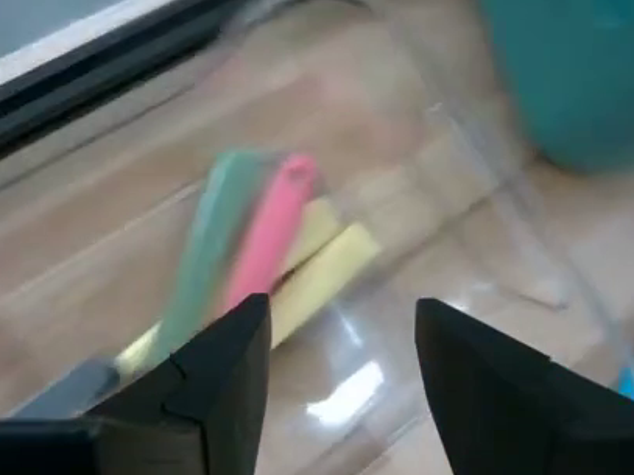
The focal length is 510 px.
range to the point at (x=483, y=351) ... 0.080 metres
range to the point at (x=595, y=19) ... 0.194 metres
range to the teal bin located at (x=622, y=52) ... 0.188 metres
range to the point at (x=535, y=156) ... 0.264 metres
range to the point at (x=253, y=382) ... 0.084 metres
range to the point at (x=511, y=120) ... 0.264 metres
